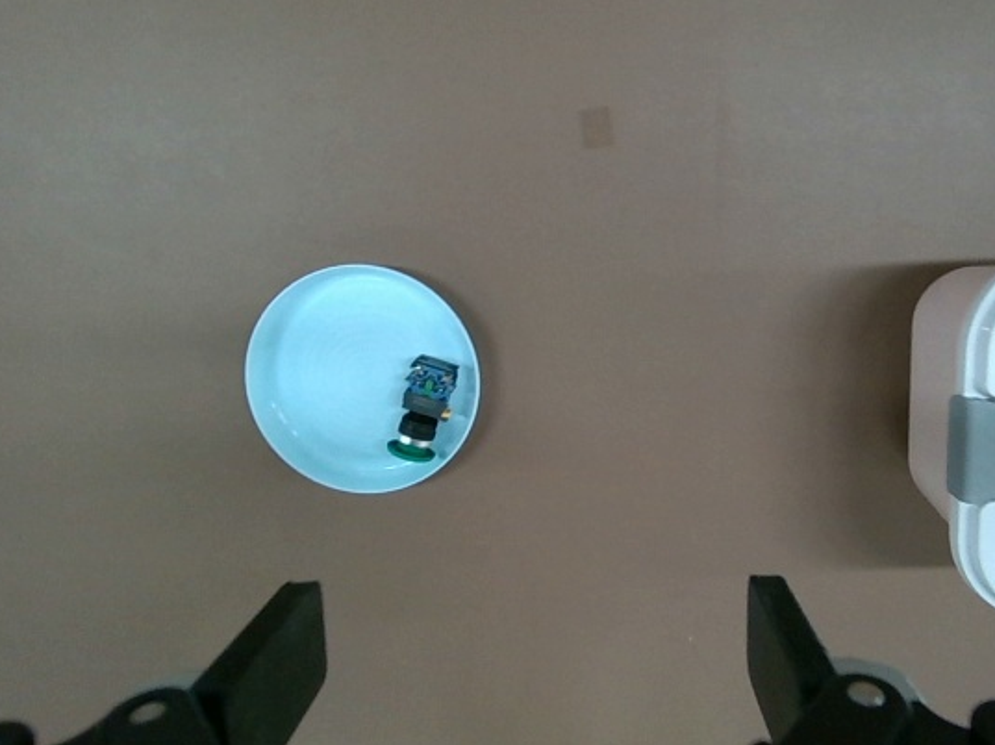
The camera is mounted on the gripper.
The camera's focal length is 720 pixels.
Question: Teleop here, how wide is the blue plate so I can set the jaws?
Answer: Approx. 18.5cm

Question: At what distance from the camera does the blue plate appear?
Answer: Approx. 57.8cm

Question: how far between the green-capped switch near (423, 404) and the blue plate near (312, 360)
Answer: Approx. 10.5cm

